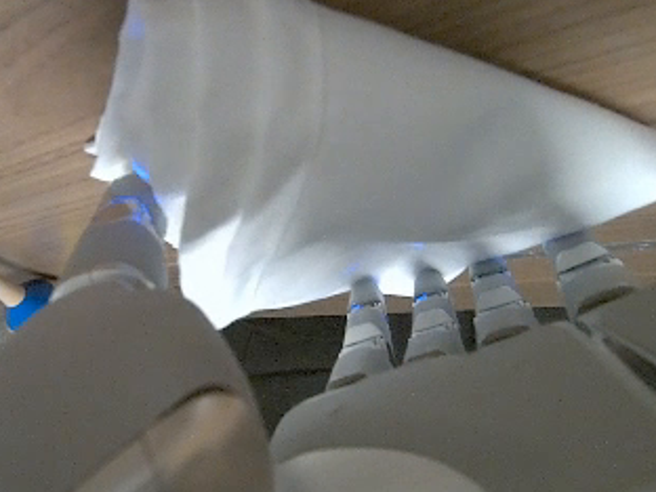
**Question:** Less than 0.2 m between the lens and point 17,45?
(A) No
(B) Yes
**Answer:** (B)

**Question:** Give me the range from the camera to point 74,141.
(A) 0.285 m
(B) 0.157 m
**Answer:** (B)

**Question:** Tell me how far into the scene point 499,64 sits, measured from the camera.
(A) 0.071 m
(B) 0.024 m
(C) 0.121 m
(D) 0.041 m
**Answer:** (C)

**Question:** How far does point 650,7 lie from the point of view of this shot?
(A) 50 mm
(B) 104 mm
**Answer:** (B)

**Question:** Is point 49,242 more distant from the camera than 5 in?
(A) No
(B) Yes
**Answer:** (B)

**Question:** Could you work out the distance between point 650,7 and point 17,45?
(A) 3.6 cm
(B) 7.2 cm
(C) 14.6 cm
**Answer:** (C)

